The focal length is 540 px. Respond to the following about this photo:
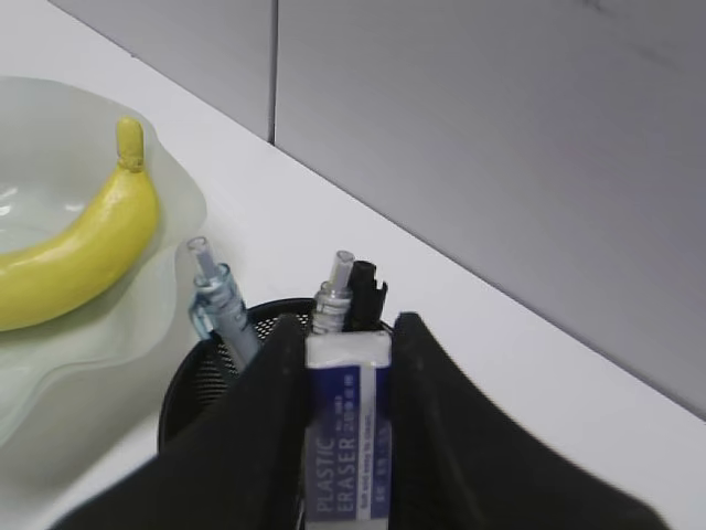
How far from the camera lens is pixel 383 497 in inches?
4.74

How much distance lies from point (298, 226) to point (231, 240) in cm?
4.0

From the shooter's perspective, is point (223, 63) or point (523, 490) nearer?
point (523, 490)

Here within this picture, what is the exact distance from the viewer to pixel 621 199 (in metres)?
0.24

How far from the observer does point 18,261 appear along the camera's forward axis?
23.9cm

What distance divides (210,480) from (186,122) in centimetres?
34.1

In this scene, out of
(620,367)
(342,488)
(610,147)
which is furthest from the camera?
(620,367)

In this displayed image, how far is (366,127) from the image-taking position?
307 millimetres

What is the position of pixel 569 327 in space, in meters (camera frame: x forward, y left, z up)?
(0.300, -0.118, -0.046)

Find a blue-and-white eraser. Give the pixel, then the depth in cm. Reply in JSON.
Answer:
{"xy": [348, 426], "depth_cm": 11.0}

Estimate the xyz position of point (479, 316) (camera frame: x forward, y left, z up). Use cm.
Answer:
(30.0, -6.9, -4.0)

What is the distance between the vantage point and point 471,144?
271 millimetres

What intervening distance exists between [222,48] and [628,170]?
0.24 m

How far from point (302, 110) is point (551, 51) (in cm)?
15.7

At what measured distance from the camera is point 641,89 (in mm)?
209

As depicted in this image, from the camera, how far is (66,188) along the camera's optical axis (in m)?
0.31

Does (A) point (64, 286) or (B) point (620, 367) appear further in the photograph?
(B) point (620, 367)

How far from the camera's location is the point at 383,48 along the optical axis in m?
0.27
